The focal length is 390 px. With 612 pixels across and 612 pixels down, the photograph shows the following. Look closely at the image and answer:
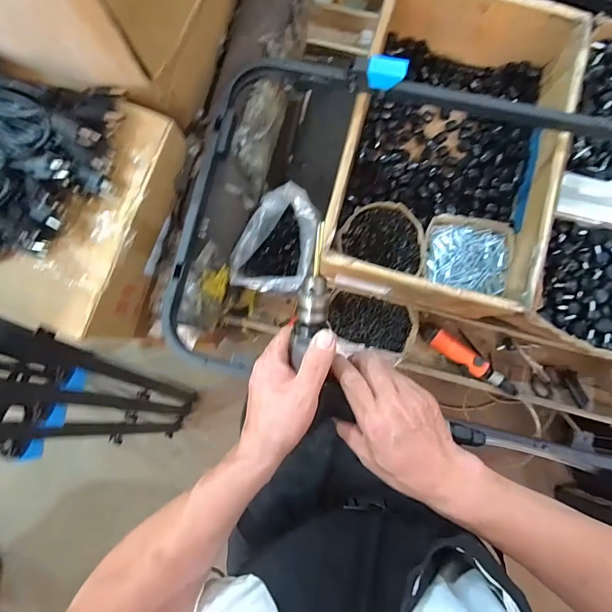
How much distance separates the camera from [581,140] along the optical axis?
0.743 m

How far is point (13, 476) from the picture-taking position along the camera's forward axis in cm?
149.8

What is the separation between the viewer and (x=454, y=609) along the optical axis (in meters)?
0.292

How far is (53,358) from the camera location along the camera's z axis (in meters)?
0.590

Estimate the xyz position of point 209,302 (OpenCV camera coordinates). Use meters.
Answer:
(-0.157, -0.007, 0.635)

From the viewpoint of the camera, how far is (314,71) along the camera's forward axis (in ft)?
1.979

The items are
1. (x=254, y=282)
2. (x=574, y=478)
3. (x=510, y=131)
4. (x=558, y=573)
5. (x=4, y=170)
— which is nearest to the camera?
(x=558, y=573)

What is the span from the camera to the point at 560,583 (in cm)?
33.4

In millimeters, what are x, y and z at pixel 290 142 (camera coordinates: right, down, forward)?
(-36, -376, 877)

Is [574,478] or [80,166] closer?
[80,166]

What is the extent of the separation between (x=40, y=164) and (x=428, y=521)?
0.630m

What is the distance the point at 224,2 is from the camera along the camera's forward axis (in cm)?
62.6

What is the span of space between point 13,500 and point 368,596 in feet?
5.714

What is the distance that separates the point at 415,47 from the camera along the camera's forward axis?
0.761 meters

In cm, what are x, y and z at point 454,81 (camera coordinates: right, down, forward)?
(31.1, -47.1, 79.7)

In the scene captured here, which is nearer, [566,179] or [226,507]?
[226,507]

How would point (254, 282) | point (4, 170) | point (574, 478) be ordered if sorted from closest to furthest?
point (4, 170) < point (254, 282) < point (574, 478)

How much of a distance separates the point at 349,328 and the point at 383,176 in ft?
1.020

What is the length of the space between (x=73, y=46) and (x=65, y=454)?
155.8 centimetres

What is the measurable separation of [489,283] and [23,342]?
74.3 centimetres

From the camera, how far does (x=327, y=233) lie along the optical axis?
618mm

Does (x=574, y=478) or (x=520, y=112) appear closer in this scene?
(x=520, y=112)

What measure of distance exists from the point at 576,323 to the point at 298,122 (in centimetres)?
69.7
